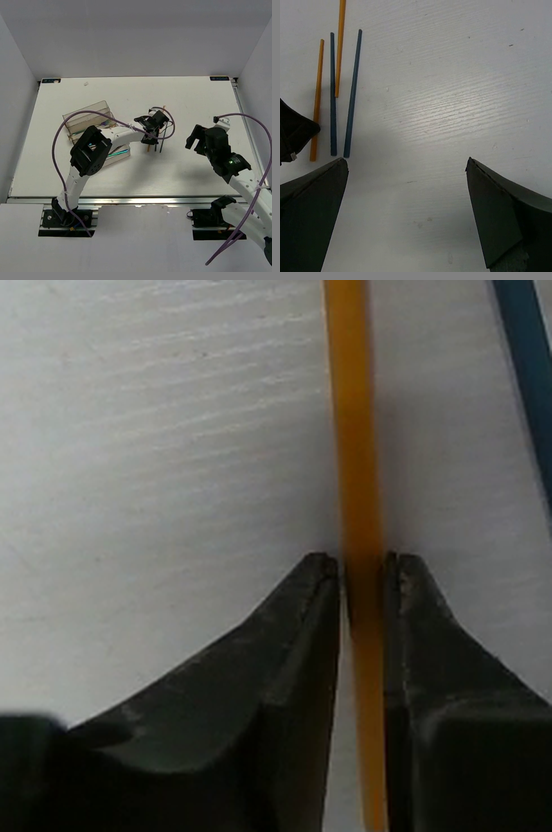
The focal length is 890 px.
nearest pick (point column 345, row 447, point column 301, row 738): Point column 301, row 738.
more remote of point column 435, row 544 and point column 212, row 680: Point column 435, row 544.
point column 208, row 425 / point column 181, row 731 distance: 0.07 m.
point column 285, row 287/point column 181, row 731 closer to camera: Point column 181, row 731.
Euclidean distance point column 212, row 680 to point column 301, row 738: 0.02 m.
